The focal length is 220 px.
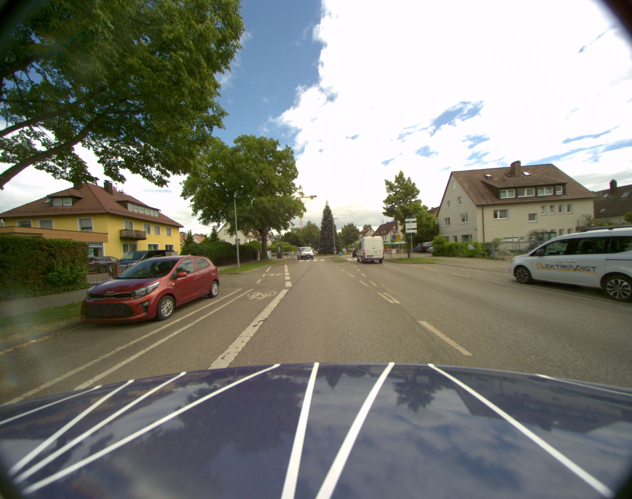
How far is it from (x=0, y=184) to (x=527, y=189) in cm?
4265

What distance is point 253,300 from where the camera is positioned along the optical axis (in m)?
7.59

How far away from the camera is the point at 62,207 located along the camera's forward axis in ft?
83.1

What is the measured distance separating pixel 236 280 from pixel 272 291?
16.3 ft

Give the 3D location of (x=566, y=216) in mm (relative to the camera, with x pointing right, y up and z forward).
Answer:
(32210, 4627, 28690)

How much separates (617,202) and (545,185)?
47.1ft

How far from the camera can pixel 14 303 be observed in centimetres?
715

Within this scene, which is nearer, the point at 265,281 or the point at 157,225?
the point at 265,281

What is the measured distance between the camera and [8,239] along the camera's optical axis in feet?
23.6

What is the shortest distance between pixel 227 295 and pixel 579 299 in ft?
36.5

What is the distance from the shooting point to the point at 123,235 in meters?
26.9

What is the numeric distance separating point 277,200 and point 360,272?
1171 cm

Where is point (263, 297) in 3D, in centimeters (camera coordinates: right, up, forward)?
(-195, -164, 806)

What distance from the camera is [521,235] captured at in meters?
29.2

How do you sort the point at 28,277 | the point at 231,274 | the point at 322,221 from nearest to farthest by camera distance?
the point at 28,277
the point at 231,274
the point at 322,221

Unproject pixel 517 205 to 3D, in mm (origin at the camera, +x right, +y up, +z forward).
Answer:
(26173, 6122, 29069)

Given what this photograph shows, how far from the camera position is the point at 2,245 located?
6.83 m

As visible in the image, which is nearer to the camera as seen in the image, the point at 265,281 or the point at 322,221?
the point at 265,281

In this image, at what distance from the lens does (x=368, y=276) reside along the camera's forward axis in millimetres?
12791

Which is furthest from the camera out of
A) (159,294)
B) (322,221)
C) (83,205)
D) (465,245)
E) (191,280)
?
(322,221)

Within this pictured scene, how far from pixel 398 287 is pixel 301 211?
23.1 meters

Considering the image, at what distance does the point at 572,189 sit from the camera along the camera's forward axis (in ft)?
96.5

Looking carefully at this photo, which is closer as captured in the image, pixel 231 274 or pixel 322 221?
pixel 231 274
